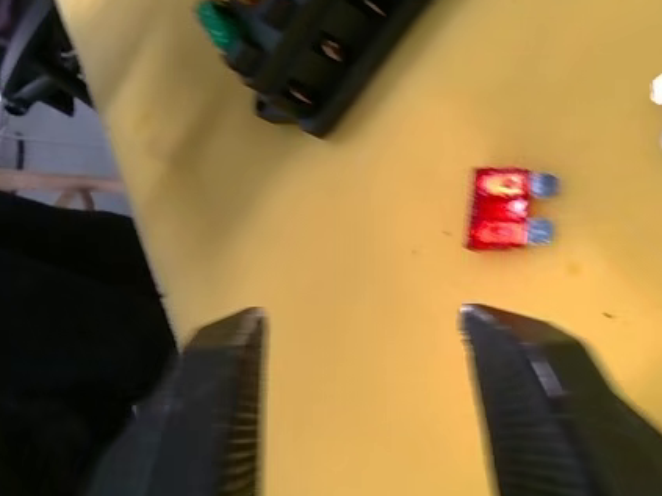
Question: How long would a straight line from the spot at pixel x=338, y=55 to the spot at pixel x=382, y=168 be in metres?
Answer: 0.033 m

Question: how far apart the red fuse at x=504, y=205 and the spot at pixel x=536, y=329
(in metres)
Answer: 0.059 m

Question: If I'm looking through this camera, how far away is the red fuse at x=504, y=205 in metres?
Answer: 0.136 m

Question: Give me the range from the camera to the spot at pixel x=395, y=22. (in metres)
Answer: 0.168 m

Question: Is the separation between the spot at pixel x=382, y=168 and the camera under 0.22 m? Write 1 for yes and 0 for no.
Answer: 1

